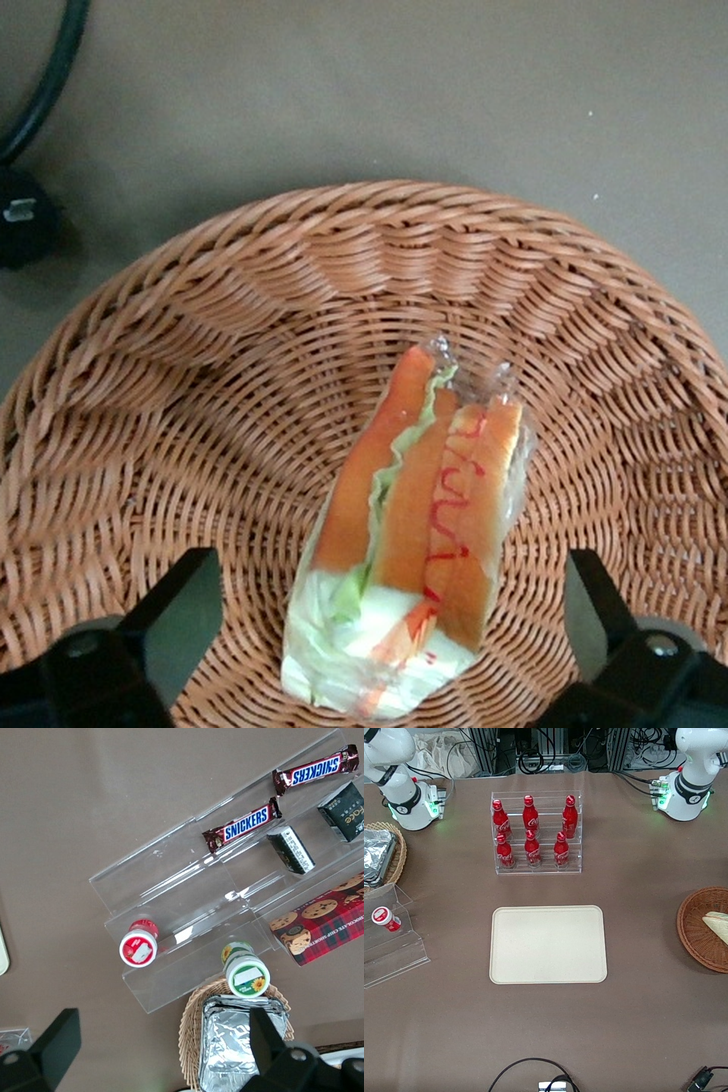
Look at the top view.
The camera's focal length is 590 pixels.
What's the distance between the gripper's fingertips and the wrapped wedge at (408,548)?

1.1cm.

